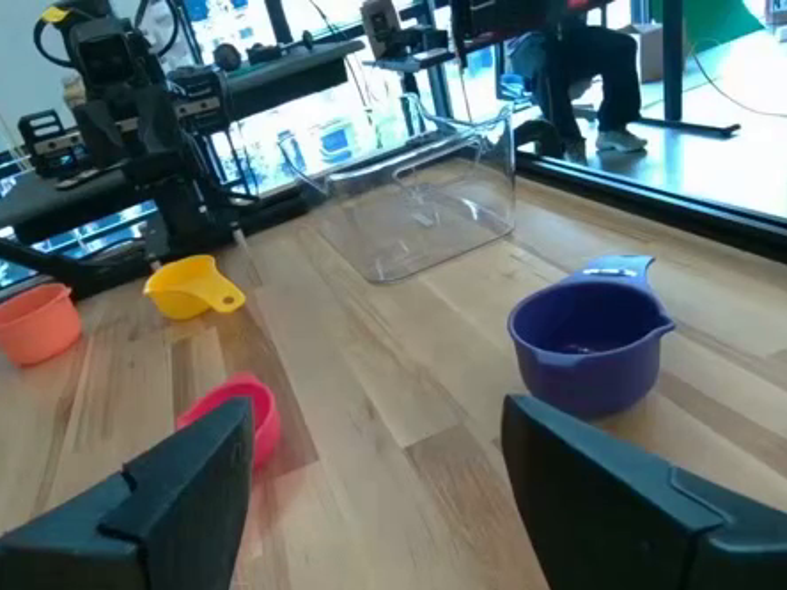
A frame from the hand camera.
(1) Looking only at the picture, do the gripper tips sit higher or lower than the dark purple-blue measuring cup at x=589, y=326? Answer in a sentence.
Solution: In the picture, the gripper tips appear lower than the dark purple-blue measuring cup at x=589, y=326.
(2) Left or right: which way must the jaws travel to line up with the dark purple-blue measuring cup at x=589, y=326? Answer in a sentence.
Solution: Horizontally, the dark purple-blue measuring cup at x=589, y=326 is offset from the gripper to the right.
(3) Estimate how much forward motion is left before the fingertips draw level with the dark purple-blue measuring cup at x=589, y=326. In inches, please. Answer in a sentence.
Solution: Counting only the direction the gripper points, the dark purple-blue measuring cup at x=589, y=326 is ahead of the jaw tips by 8.5 in.
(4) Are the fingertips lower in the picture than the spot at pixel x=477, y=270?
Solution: Yes.
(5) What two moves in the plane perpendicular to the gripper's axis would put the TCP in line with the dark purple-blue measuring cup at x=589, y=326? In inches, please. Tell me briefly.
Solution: It's 5.5 in to the right and 2.5 in down.
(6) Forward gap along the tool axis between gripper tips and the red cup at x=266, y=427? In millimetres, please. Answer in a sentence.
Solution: Measured along the approach axis, the fingertips are short of the red cup at x=266, y=427 by 195 mm.
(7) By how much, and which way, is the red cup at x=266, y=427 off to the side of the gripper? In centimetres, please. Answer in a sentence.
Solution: Taken left-right from the claw, the red cup at x=266, y=427 is located 4.9 cm to the left.
